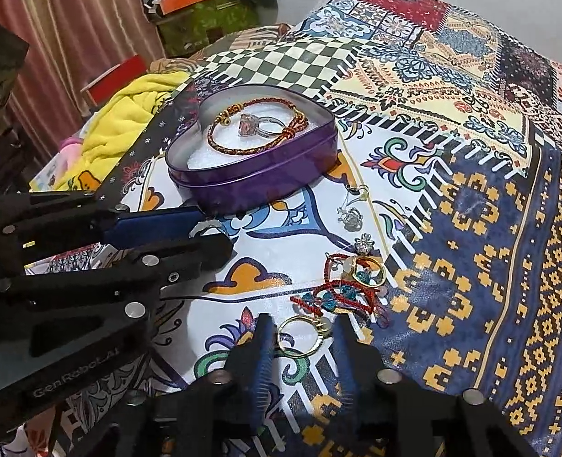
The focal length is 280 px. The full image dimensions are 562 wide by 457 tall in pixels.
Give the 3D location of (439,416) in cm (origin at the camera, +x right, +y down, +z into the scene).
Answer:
(4.3, 5.0, 5.5)

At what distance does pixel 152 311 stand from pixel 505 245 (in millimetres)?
181

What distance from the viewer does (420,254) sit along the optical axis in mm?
130

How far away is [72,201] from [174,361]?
0.325 ft

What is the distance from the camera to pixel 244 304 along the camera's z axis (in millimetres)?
125

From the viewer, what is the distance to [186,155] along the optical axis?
0.534 feet

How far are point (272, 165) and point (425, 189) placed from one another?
92mm

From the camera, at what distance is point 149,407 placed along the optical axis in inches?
2.44

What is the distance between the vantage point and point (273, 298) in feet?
0.413

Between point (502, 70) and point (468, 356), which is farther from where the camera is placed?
point (502, 70)

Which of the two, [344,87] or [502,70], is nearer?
[344,87]

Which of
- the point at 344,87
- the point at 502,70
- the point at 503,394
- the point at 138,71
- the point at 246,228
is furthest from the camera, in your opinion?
the point at 138,71

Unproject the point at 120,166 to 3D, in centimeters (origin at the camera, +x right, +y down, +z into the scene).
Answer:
(-16.0, -6.4, 24.5)

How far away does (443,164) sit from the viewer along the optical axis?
0.158 metres

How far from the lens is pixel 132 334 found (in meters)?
0.073

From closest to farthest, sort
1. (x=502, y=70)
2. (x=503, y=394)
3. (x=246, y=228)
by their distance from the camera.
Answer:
1. (x=503, y=394)
2. (x=246, y=228)
3. (x=502, y=70)

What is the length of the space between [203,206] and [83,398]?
12.5cm

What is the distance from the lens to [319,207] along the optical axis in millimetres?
155

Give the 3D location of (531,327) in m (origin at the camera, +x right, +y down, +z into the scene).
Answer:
(0.130, 0.048, 0.096)

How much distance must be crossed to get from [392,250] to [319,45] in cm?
22.2

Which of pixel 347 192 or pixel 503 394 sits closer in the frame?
pixel 503 394

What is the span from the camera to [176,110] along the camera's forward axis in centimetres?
25.4

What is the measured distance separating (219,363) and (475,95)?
10.29 inches
